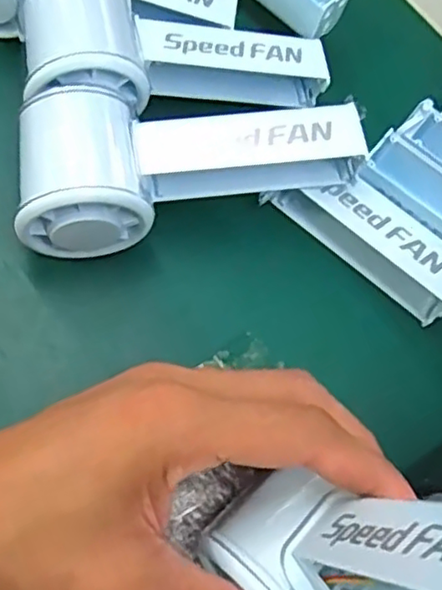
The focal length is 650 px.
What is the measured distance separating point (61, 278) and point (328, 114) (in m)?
0.141

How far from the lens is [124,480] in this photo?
0.202 m

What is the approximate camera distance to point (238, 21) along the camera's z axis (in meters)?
0.333

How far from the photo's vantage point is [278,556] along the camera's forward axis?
0.723 ft

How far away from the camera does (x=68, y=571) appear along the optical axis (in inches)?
7.74

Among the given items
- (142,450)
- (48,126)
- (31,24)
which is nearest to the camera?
(142,450)

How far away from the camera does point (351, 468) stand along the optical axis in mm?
211

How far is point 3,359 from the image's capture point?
0.279m

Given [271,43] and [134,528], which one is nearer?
[134,528]

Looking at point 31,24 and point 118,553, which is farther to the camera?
point 31,24

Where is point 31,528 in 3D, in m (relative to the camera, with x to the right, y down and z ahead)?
(-0.057, 0.069, 0.197)

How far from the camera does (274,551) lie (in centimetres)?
22.2

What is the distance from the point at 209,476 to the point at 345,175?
14.5 cm

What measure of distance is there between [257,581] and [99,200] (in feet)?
0.473

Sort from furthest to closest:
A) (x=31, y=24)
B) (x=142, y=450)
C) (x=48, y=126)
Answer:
(x=31, y=24) > (x=48, y=126) > (x=142, y=450)

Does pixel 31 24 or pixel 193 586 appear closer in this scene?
pixel 193 586

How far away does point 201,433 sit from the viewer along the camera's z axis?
20.2 centimetres

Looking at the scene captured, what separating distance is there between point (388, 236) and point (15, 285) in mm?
171

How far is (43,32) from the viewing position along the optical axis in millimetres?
304

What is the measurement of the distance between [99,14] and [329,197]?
5.41 inches

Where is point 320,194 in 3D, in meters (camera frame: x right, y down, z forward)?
(0.046, -0.047, 0.304)

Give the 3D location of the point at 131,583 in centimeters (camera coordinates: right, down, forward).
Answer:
(-2.7, 8.6, 20.3)

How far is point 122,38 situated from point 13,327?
146mm
